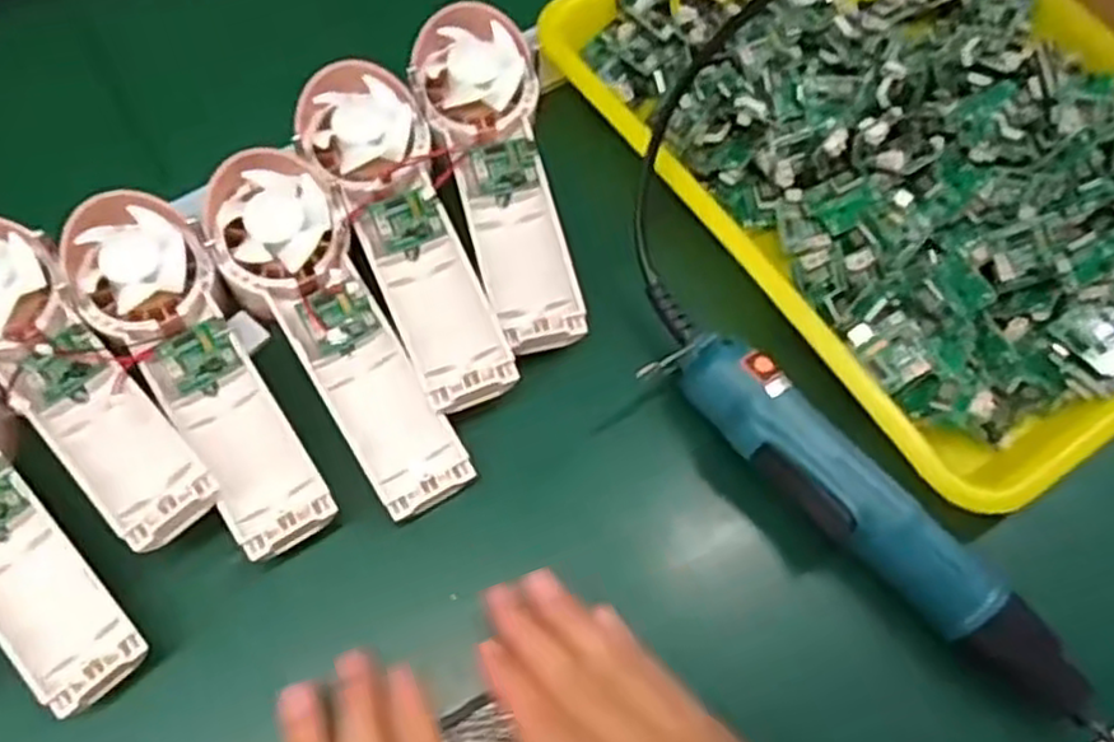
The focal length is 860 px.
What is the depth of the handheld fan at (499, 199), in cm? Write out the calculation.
Edges: (450, 3), (572, 344)
Physical size: about 17.3 cm
Size in the image = sqrt((572 - 450)^2 + (344 - 3)^2) = 362 px
Distance = focal length * physical size / size in the image = 860 * 17.3 / 362 = 41.1 cm
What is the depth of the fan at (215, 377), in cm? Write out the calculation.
Edges: (97, 194), (284, 553)
Physical size: about 17.7 cm
Size in the image = sqrt((284 - 97)^2 + (553 - 194)^2) = 405 px
Distance = focal length * physical size / size in the image = 860 * 17.7 / 405 = 37.6 cm
